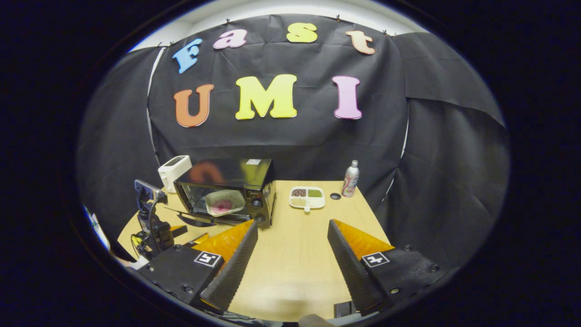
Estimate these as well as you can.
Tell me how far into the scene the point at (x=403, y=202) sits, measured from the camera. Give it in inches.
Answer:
I'd say 28.4 in.
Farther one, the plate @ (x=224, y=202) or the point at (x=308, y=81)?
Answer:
That's the point at (x=308, y=81).
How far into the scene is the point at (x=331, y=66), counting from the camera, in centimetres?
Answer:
Roughly 60.9 cm from the viewpoint.
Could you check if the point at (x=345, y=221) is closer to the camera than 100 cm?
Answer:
yes
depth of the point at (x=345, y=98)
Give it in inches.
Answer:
Roughly 26.7 in from the viewpoint.
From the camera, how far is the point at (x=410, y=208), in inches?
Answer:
That's 25.6 in.
